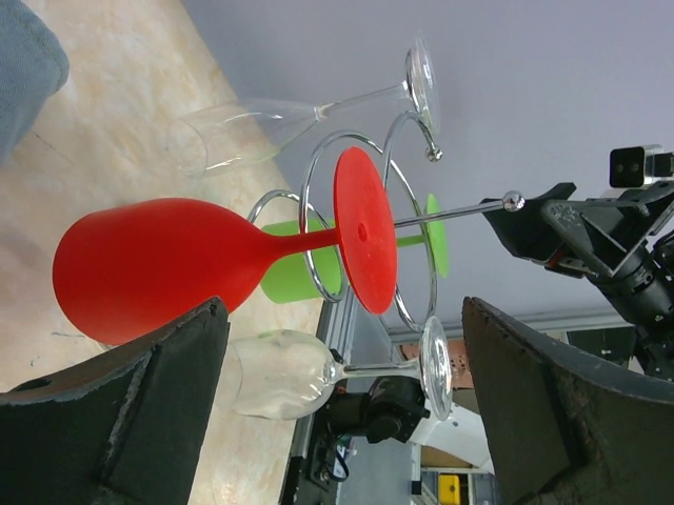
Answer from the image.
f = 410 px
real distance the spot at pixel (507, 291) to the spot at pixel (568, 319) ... 5.8 in
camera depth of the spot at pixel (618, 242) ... 13.4 in
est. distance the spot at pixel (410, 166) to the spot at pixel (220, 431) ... 18.1 in
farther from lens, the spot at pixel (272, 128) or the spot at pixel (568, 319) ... the spot at pixel (568, 319)
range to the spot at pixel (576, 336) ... 37.8 in
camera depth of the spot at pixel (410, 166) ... 25.6 in
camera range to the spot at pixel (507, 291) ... 32.8 in
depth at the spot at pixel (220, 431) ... 16.4 in
